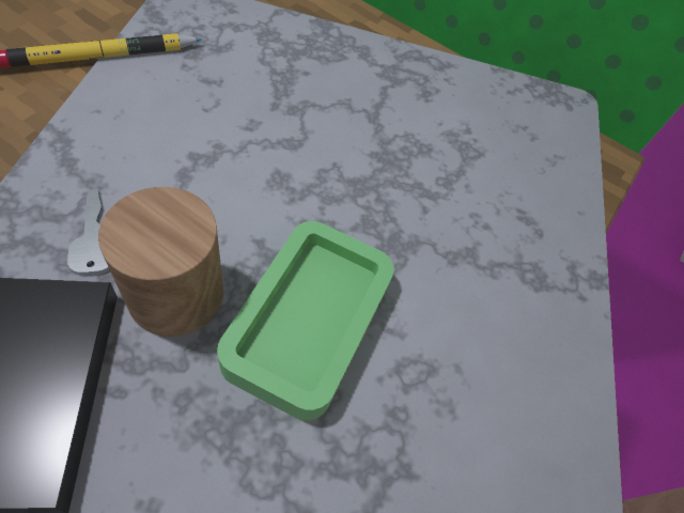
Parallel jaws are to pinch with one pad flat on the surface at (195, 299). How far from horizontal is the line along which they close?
Approx. 0 degrees
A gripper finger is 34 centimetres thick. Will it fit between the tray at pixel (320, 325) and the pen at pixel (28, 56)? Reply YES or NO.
NO
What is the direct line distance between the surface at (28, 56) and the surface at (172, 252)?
Approx. 22 centimetres
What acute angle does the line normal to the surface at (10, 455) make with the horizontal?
Approx. 90 degrees
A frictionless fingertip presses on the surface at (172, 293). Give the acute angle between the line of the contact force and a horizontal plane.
Approx. 0 degrees
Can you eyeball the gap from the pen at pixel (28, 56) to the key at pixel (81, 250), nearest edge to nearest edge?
Approx. 11 centimetres
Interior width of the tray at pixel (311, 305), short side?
Approx. 4 centimetres
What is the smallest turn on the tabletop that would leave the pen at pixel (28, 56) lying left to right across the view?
Approx. 20 degrees
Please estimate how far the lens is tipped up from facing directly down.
Approx. 33 degrees
